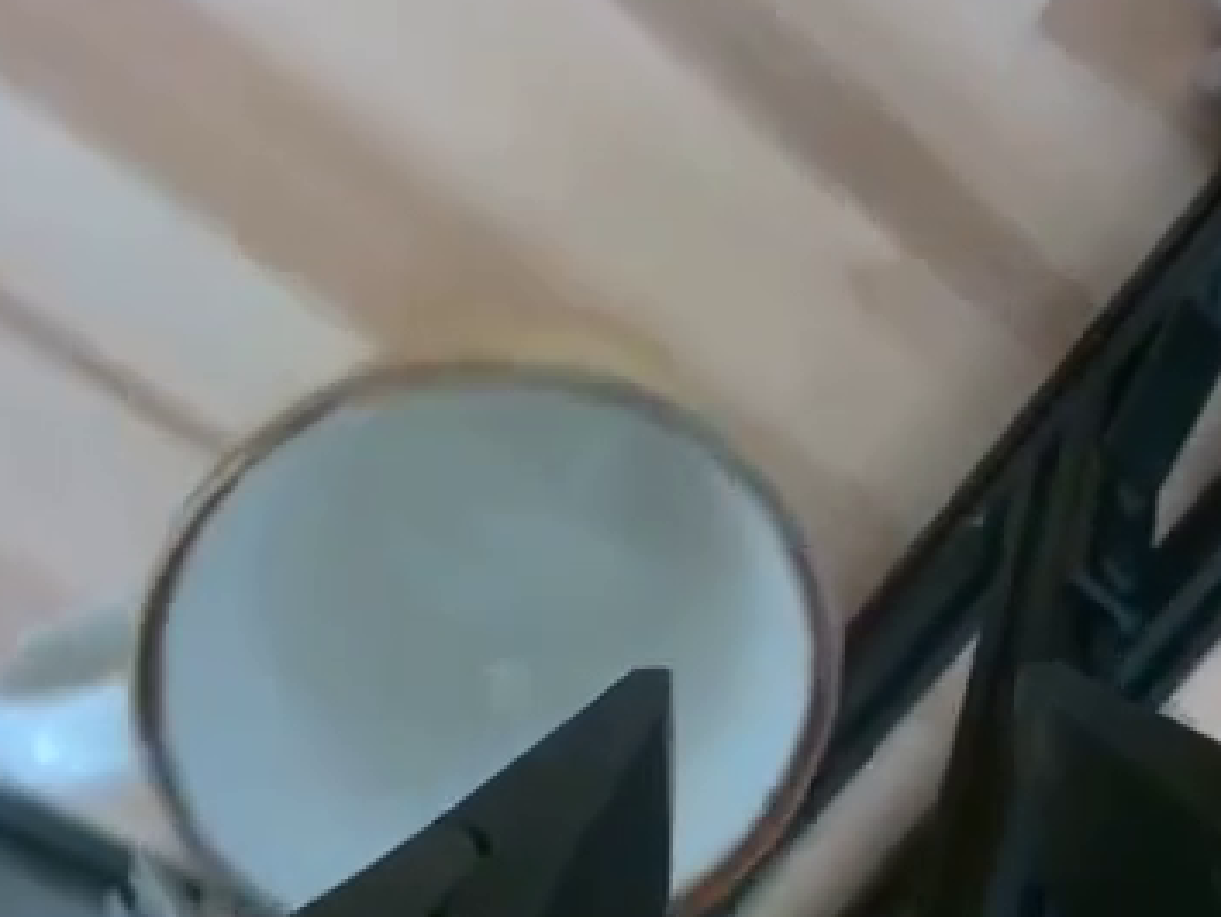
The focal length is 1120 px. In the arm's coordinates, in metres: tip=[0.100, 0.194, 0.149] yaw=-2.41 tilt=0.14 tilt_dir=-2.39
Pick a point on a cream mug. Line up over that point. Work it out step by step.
Cream mug: at (477, 663)
Going straight down, the gripper lands at: (770, 535)
Gap right in the picture ≈ -0.040 m
Gap up in the picture ≈ -0.018 m
Picture right, in the arm's axes = (cos(yaw), sin(yaw)) = (cos(-2.41), sin(-2.41)) = (-0.744, -0.668)
Picture up, in the arm's axes = (-sin(yaw), cos(yaw)) = (0.668, -0.744)
Move = gap right × picture right + gap up × picture up = -0.040 × (-0.744, -0.668) + (-0.018) × (0.668, -0.744) = (0.018, 0.040) m
New position = tip + move = (0.100, 0.194) + (0.018, 0.040) = (0.118, 0.234) m
Length of the move = √(0.018² + 0.040²) = 0.044 m
Lined up before moving (within 0.02 m)? 0.044 ≥ 0.02, so no
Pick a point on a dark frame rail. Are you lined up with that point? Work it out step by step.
Dark frame rail: at (1150, 542)
Going straight down, the gripper lands at: (770, 535)
Gap right in the picture ≈ 0.090 m
Gap up in the picture ≈ -0.031 m
Picture right, in the arm's axes = (cos(yaw), sin(yaw)) = (cos(-2.41), sin(-2.41)) = (-0.744, -0.668)
Picture up, in the arm's axes = (-sin(yaw), cos(yaw)) = (0.668, -0.744)
Move = gap right × picture right + gap up × picture up = 0.090 × (-0.744, -0.668) + (-0.031) × (0.668, -0.744) = (-0.088, -0.037) m
New position = tip + move = (0.100, 0.194) + (-0.088, -0.037) = (0.012, 0.157) m
Length of the move = √((-0.088)² + (-0.037)²) = 0.095 m
Lined up (within 0.02 m)? 0.095 ≥ 0.02, so no
